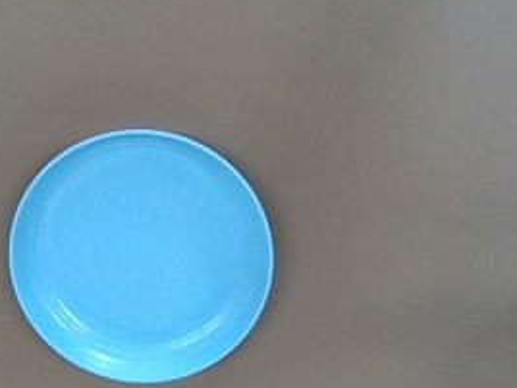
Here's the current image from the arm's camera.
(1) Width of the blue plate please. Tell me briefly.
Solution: roughly 20.0 cm
